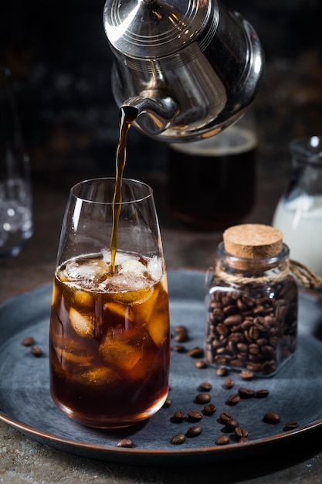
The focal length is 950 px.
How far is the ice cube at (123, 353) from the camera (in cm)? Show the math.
Opposite edges: (99, 347), (139, 360)
Real span ≈ 2.4 cm
Span in the image = sqrt((139 - 99)^2 + (360 - 347)^2) = 42 px
Distance = focal length * real span / span in the image = 950 * 2.4 / 42 = 54.3 cm
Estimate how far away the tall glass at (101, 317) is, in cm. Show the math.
Opposite edges: (109, 177), (109, 428)
Real span ≈ 14.6 cm
Span in the image = 428 - 177 = 251 px
Distance = focal length * real span / span in the image = 950 * 14.6 / 251 = 55.3 cm
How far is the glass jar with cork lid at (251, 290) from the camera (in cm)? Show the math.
Opposite edges: (257, 224), (255, 375)
Real span ≈ 10.0 cm
Span in the image = sqrt((257 - 255)^2 + (375 - 224)^2) = 151 px
Distance = focal length * real span / span in the image = 950 * 10.0 / 151 = 62.9 cm
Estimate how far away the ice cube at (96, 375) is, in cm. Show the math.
Opposite edges: (73, 379), (118, 375)
Real span ≈ 2.6 cm
Span in the image = sqrt((118 - 73)^2 + (379 - 375)^2) = 45 px
Distance = focal length * real span / span in the image = 950 * 2.6 / 45 = 54.9 cm
